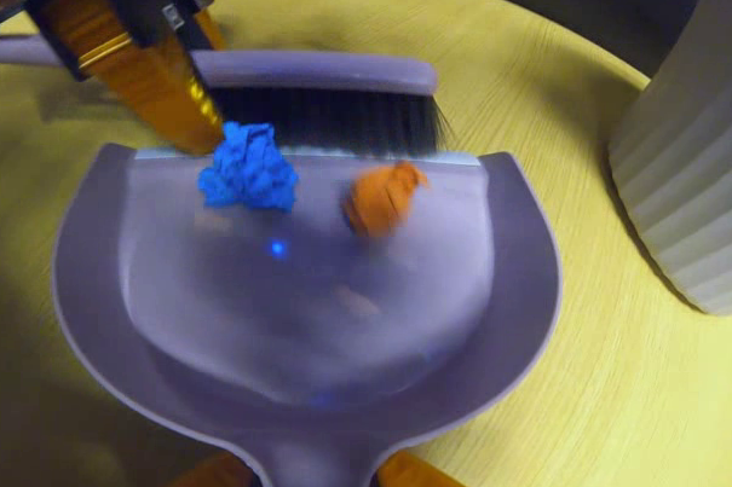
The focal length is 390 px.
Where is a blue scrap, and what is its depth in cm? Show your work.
Location: (248, 179)
Endpoints: (211, 164), (293, 168)
Apparent size = √((293 − 211)² + (168 − 164)²) = 82 px
Real size ≈ 3.9 cm
Depth = focal length × real size ÷ apparent size = 390 × 3.9 ÷ 82 = 18.5 cm
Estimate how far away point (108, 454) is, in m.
0.15
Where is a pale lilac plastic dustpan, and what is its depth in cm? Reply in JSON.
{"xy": [307, 342], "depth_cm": 16.8}
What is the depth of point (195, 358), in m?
0.16
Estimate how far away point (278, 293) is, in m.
0.17
